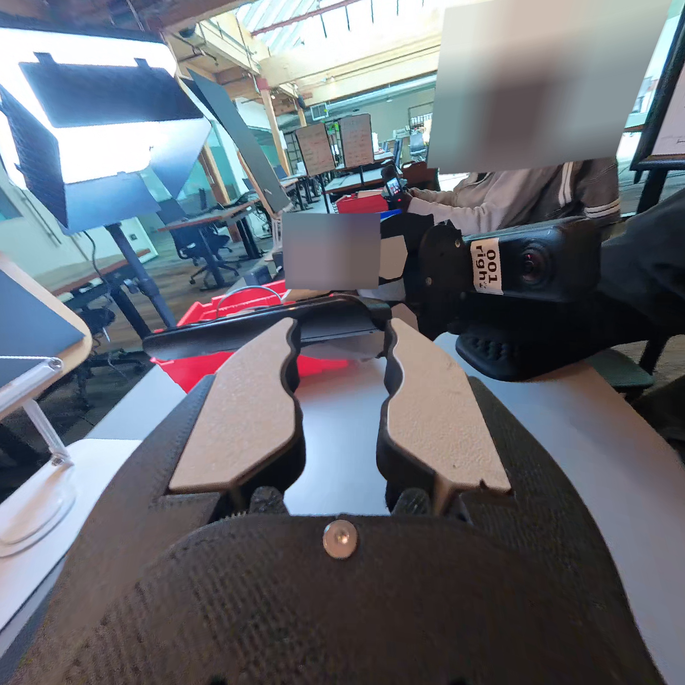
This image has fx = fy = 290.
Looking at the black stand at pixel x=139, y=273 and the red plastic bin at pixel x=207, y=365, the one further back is the black stand.
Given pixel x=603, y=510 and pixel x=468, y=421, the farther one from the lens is pixel x=603, y=510.
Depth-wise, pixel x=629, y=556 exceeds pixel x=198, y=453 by 0.147 m.
